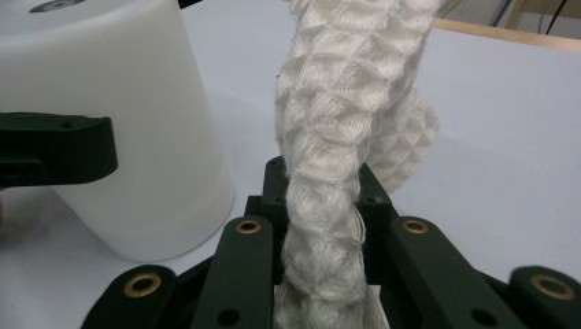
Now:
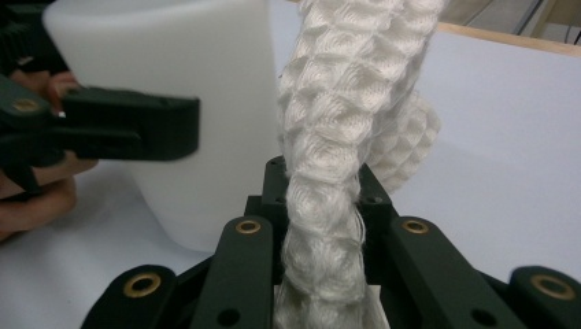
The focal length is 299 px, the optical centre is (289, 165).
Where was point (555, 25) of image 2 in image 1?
[529, 14]
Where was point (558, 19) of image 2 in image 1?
[531, 8]
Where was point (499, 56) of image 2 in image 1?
[459, 50]
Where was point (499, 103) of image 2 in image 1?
[455, 97]
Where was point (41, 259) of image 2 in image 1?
out of view
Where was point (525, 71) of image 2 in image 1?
[483, 64]
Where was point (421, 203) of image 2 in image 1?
hidden
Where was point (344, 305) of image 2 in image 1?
moved
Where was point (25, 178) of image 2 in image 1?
out of view
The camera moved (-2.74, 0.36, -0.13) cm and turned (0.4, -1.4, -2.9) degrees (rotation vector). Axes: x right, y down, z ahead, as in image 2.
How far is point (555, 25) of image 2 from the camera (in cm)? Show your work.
Match in image 1: (529, 14)
Lens distortion: small
Corrected for the turn = (529, 14) rotated by (-0.4, 1.4, 2.9) degrees = (548, 26)
Parallax in x = 548 - 555 = -7 px, too small to triangulate
Depth by eye ≈ 120.5 cm
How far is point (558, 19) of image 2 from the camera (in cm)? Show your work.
Match in image 1: (531, 8)
Lens distortion: small
Corrected for the turn = (531, 8) rotated by (-0.4, 1.4, 2.9) degrees = (550, 20)
Parallax in x = 550 - 558 = -8 px, too small to triangulate
Depth by eye ≈ 118.7 cm
